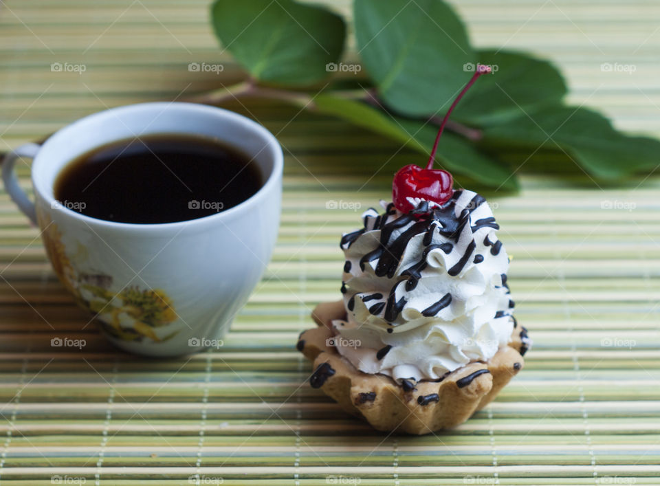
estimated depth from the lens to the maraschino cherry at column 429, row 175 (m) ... 0.349
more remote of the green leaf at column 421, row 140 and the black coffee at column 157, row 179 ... green leaf
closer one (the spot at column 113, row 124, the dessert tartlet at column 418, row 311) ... dessert tartlet at column 418, row 311
